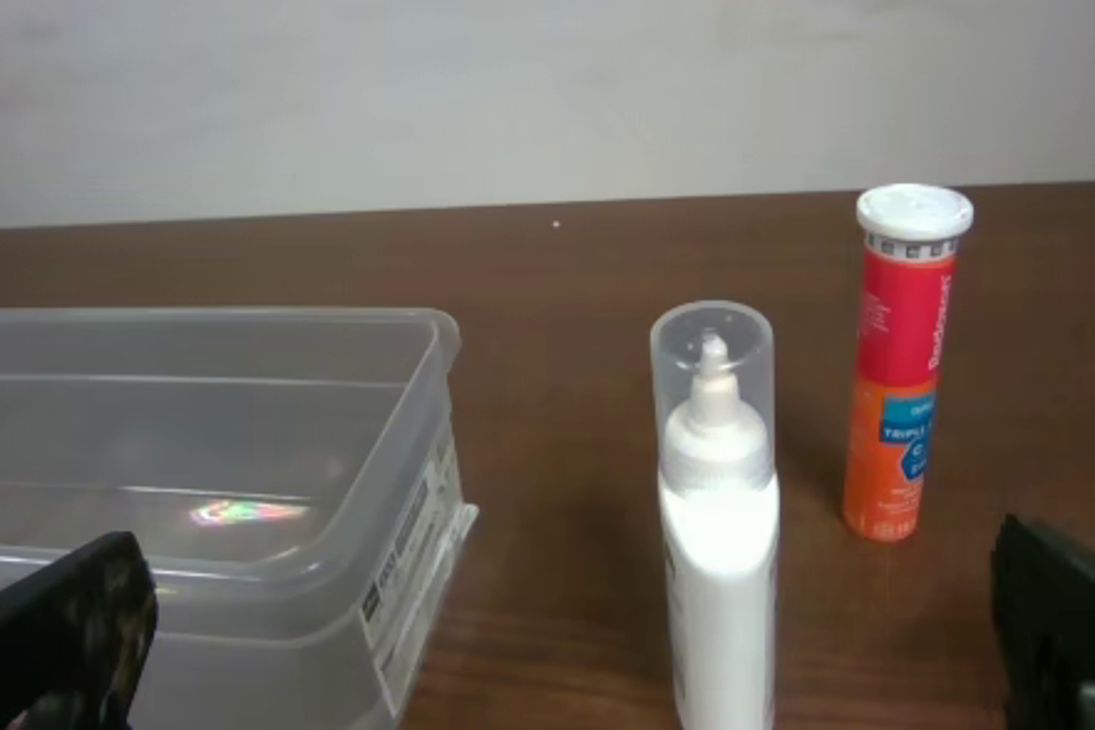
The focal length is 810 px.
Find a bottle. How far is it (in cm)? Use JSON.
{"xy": [708, 333], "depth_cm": 20.5}
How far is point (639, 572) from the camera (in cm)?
31.3
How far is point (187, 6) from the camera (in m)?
0.623
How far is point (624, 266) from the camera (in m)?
0.542
